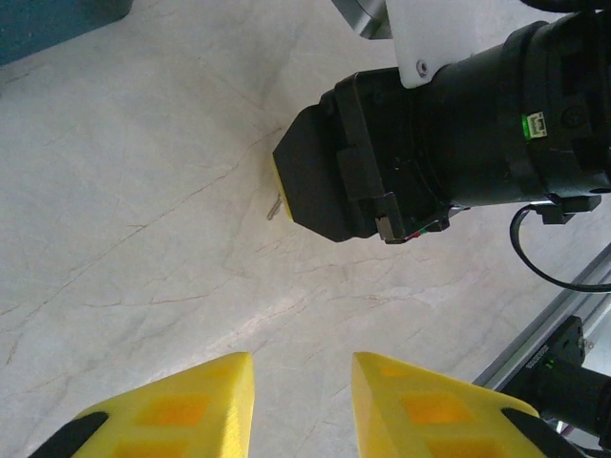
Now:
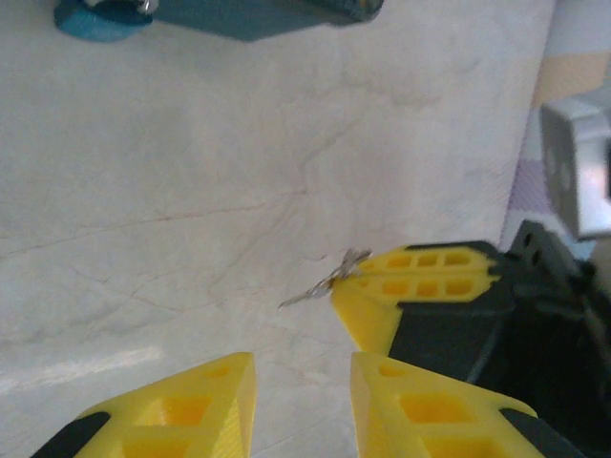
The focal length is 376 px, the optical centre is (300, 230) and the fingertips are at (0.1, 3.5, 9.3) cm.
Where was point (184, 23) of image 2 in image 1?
[38, 47]
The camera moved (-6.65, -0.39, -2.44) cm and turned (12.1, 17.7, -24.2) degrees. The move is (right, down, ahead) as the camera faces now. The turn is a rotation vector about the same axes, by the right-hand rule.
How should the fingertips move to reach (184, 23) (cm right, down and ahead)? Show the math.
Same point in image 1: (38, 47)
Lens distortion: small
Without the rotation = (38, 47) rotated by (-12.1, -17.7, 24.2) degrees = (-23, -24)
Parallax in x = -23 − 184 = -207 px
Pixels from centre = -23 − 300 = -323 px
Depth = (focal length × move right − pixels from centre × move ahead) ÷ parallax = (376 × (-6.65) − (-323) × (-2.44)) ÷ (-207) = (-2500.4 − 788.12) ÷ (-207) = -3288.52 ÷ (-207) = 15.9 cm
Right of the camera = (x − centre x) × depth ÷ focal length = (184 − 300) × 15.9 ÷ 376 = -4.9 cm
Down from the camera = (y − centre y) × depth ÷ focal length = (23 − 230) × 15.9 ÷ 376 = -8.8 cm
From the fingertips = (right, down, depth) − fingertips = (-4.9, -8.8, 15.9) − (0.1, 3.5, 9.3) = (-5.0, -12.3, 6.6) cm
Is that point where the fingertips would close? no
